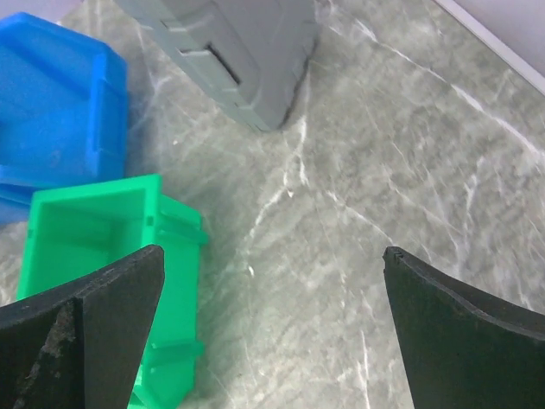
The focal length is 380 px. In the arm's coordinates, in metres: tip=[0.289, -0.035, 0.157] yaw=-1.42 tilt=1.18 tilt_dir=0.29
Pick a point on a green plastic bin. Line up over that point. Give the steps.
Green plastic bin: at (94, 220)
Spot straight below the gripper: (342, 284)
Error right in the image ≈ -0.215 m
Error up in the image ≈ 0.058 m
Image right, in the arm's axes = (cos(yaw), sin(yaw)) = (cos(-1.42), sin(-1.42)) = (0.150, -0.989)
Image up, in the arm's axes = (-sin(yaw), cos(yaw)) = (0.989, 0.150)
Move = error right · image right + error up · image up = -0.215 · (0.150, -0.989) + 0.058 · (0.989, 0.150) = (0.025, 0.221) m
New position = tip + move = (0.289, -0.035) + (0.025, 0.221) = (0.314, 0.186) m
Distance to move = √(0.025² + 0.221²) = 0.222 m
Lined up already (within 0.02 m)? 0.222 ≥ 0.02, so no
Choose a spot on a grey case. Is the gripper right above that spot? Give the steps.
Grey case: at (239, 42)
Spot straight below the gripper: (342, 284)
Error right in the image ≈ -0.041 m
Error up in the image ≈ 0.148 m
Image right, in the arm's axes = (cos(yaw), sin(yaw)) = (cos(-1.42), sin(-1.42)) = (0.150, -0.989)
Image up, in the arm's axes = (-sin(yaw), cos(yaw)) = (0.989, 0.150)
Move = error right · image right + error up · image up = -0.041 · (0.150, -0.989) + 0.148 · (0.989, 0.150) = (0.140, 0.063) m
New position = tip + move = (0.289, -0.035) + (0.140, 0.063) = (0.429, 0.028) m
Distance to move = √(0.140² + 0.063²) = 0.154 m
Lined up (within 0.02 m)? 0.154 ≥ 0.02, so no
